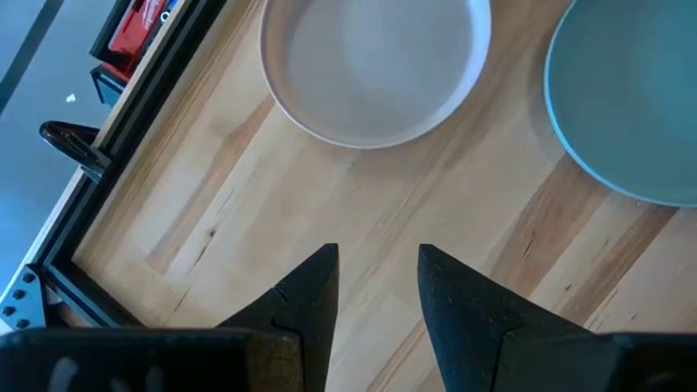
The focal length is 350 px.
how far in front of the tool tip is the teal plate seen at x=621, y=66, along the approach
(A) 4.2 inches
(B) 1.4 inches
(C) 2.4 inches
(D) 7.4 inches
D
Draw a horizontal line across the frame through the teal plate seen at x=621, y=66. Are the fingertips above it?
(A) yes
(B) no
B
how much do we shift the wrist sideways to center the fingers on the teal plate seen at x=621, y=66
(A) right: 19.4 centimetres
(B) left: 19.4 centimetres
A
